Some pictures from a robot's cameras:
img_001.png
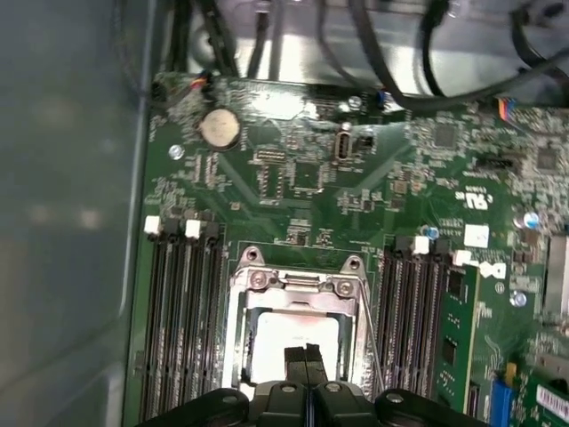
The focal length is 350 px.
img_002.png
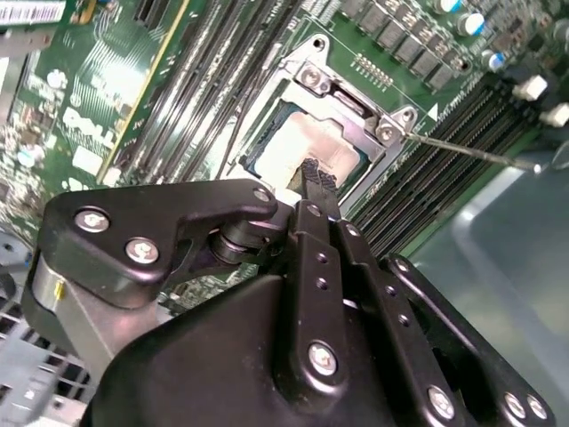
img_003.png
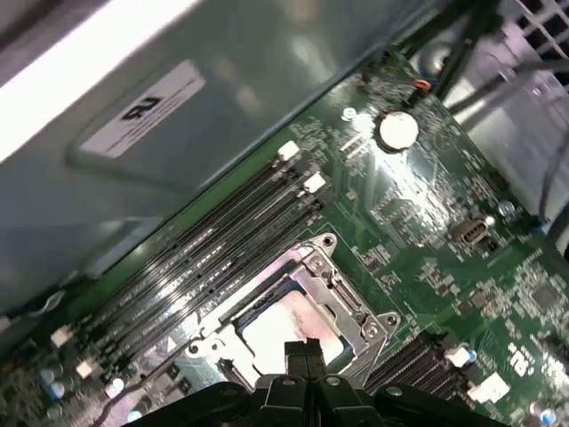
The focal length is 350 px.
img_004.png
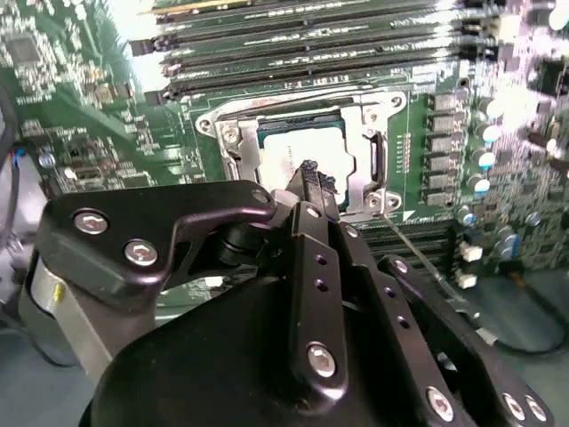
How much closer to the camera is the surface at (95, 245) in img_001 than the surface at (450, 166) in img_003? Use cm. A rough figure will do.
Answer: 4 cm
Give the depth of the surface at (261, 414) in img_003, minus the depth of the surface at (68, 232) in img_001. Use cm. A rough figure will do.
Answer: -4 cm
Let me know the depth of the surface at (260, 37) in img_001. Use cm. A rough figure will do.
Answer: 21 cm
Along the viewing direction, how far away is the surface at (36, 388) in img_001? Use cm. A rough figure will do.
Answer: 12 cm
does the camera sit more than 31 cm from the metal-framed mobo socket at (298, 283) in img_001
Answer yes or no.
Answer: No
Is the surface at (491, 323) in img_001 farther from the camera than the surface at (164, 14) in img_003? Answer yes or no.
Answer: Yes
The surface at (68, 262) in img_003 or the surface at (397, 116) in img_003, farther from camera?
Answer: The surface at (397, 116) in img_003
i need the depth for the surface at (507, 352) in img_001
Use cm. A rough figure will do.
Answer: 19 cm
